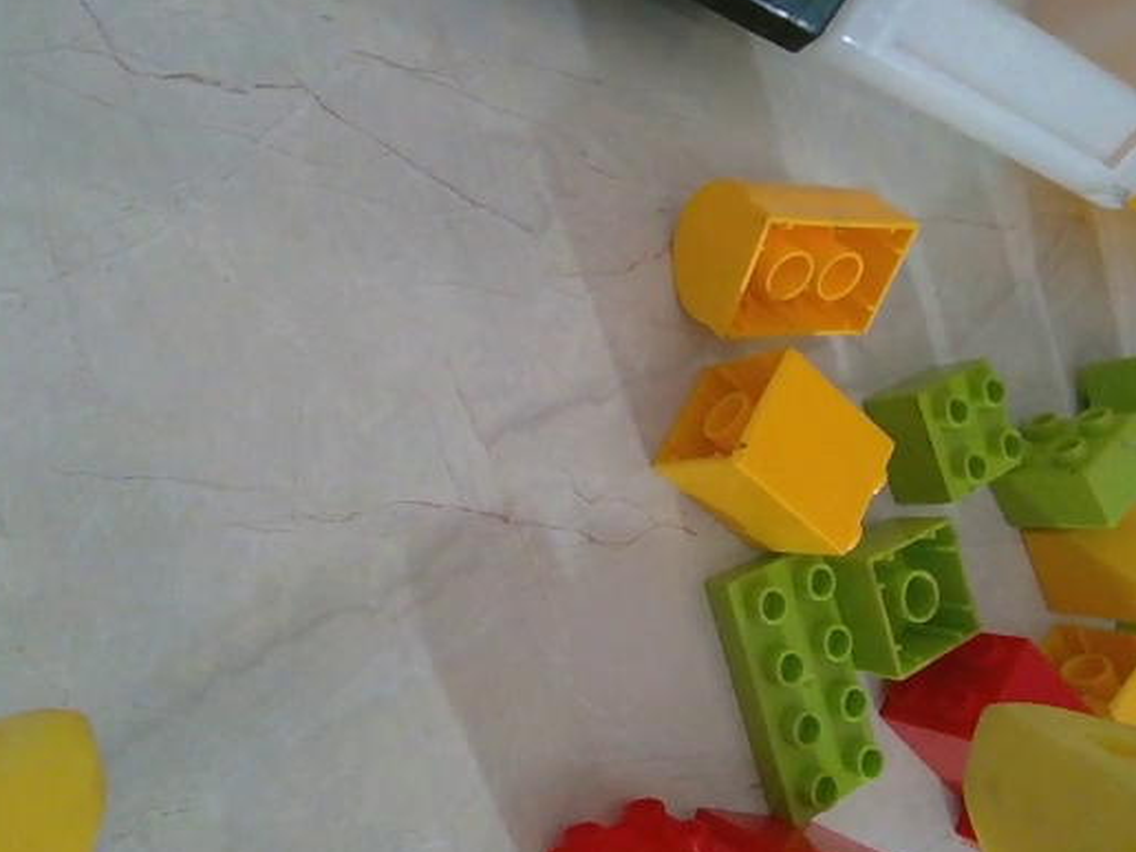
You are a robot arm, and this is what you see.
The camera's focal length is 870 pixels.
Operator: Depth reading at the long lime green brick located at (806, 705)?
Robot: 213 millimeters
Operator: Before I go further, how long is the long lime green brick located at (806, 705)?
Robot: 63 millimeters
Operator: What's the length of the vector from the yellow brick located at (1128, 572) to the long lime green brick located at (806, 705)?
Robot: 110 millimeters
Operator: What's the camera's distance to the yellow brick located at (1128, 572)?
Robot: 244 millimeters
